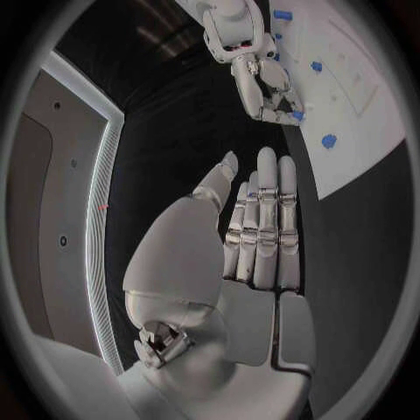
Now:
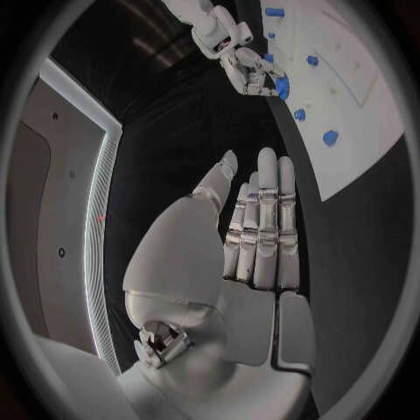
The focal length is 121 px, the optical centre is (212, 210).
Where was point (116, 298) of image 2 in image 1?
[117, 288]
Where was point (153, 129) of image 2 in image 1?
[156, 120]
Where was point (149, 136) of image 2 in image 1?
[151, 127]
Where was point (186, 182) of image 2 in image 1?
[189, 173]
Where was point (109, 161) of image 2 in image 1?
[111, 151]
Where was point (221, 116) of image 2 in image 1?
[225, 109]
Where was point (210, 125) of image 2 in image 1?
[213, 118]
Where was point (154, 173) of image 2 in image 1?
[156, 164]
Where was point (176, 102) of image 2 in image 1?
[179, 93]
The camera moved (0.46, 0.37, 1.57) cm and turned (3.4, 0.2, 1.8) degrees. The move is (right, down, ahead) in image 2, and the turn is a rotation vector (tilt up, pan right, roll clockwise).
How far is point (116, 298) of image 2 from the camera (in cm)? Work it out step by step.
Match in image 1: (117, 288)
Lens distortion: too large to triangulate
Estimated depth ≈ 81.8 cm
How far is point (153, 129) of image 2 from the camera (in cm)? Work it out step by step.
Match in image 1: (156, 120)
Lens distortion: too large to triangulate
Estimated depth ≈ 104.4 cm
